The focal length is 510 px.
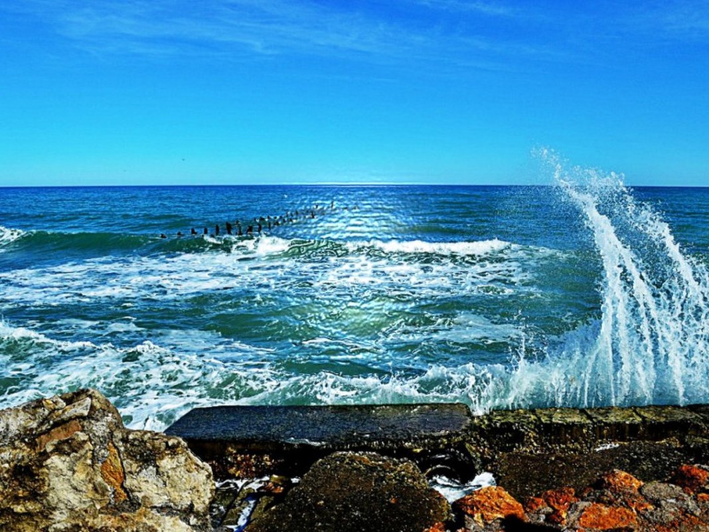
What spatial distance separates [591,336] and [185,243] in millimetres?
17382

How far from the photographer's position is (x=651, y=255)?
51.1ft

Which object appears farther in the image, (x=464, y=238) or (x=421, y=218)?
(x=421, y=218)

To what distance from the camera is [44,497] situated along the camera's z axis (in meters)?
2.15

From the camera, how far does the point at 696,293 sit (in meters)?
10.1

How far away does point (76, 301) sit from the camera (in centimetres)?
1049

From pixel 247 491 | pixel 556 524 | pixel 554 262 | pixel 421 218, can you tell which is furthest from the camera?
pixel 421 218

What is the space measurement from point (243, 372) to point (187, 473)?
383 centimetres

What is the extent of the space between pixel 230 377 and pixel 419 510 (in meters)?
4.04

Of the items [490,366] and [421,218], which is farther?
[421,218]

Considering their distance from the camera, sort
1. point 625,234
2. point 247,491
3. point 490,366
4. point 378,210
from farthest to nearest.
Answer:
1. point 378,210
2. point 625,234
3. point 490,366
4. point 247,491

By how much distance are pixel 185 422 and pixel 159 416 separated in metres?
1.65

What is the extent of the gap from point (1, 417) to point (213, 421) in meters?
1.54

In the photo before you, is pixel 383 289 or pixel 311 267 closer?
pixel 383 289

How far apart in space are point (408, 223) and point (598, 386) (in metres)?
28.7

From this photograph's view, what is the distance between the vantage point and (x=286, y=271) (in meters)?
14.1

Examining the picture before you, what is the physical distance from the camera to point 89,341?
7.80 meters

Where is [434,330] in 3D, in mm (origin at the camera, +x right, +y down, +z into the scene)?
(1265, 1019, 8133)

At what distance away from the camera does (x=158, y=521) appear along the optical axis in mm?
2170

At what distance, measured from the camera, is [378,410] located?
3.71 meters

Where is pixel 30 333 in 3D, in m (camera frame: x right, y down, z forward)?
(-5.08, 1.06, 8.05)

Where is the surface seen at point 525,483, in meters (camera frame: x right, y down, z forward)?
(0.97, 1.23, 2.92)

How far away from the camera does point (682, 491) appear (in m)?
2.47
